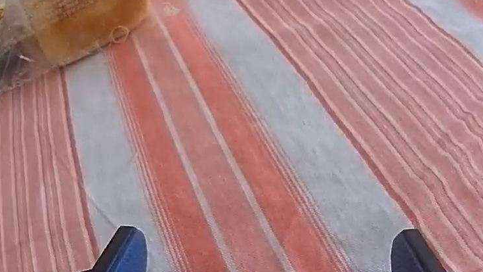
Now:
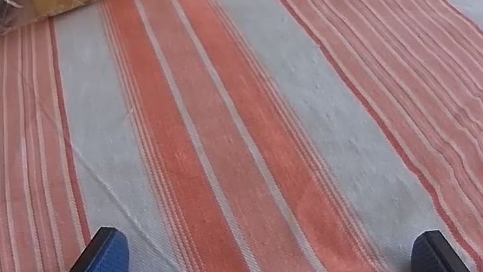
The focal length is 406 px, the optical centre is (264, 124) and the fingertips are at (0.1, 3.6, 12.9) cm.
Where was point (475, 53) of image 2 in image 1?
[461, 75]
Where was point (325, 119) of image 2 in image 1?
[311, 154]
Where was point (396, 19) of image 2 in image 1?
[382, 47]
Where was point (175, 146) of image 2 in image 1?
[175, 186]
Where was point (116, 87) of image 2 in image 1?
[122, 133]
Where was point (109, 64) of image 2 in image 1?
[115, 111]
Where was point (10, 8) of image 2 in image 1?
[23, 61]
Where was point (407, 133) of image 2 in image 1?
[390, 162]
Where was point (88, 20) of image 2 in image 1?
[96, 69]
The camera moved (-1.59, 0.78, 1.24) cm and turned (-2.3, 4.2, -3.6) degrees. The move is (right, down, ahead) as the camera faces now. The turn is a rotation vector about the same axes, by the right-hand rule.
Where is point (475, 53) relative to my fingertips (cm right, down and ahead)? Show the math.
In image 1: (461, 75)
Lens distortion: too large to triangulate
Depth by eye ≈ 16.7 cm
Right of the camera ≈ 9.8 cm
Down from the camera ≈ -3.3 cm
From the fingertips = (right, down, depth) - fingertips = (9.8, -3.3, 16.7) - (0.1, 3.6, 12.9) = (9.7, -6.9, 3.8) cm
Between the fingers? no
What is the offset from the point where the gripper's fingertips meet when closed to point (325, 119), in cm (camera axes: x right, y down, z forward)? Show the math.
In image 1: (311, 154)
Lens distortion: small
Without the rotation = (311, 154) rotated by (2.3, -4.2, 3.6) degrees = (280, 139)
Disparity in x = 280 - 325 = -45 px
Pixels from centre = 280 - 264 = 16 px
Depth = (focal length · move right - pixels from centre · move ahead) / disparity = (406 · (-1.59) - 16 · 1.24) / (-45) = (-645.54 - 19.84) / (-45) = -665.38 / (-45) = 14.8 cm
Right of the camera = (x - centre x) · depth / focal length = (325 - 264) · 14.8 / 406 = 2.2 cm
Down from the camera = (y - centre y) · depth / focal length = (119 - 124) · 14.8 / 406 = -0.2 cm
From the fingertips = (right, down, depth) - fingertips = (2.2, -0.2, 14.8) - (0.1, 3.6, 12.9) = (2.1, -3.8, 1.9) cm
Between the fingers? no
